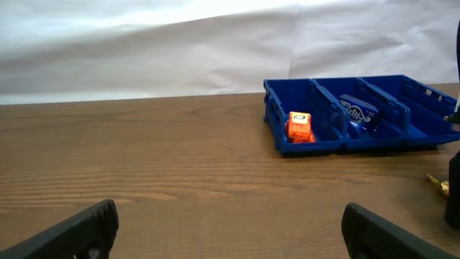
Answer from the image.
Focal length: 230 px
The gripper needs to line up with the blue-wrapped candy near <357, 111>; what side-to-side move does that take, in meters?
Close to 0.221 meters right.

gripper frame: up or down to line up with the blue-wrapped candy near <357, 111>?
Shift down.

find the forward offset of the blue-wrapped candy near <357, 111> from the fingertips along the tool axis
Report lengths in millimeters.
338 millimeters or so.

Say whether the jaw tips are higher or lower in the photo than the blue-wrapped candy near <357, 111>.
In the photo, the jaw tips appear lower than the blue-wrapped candy near <357, 111>.

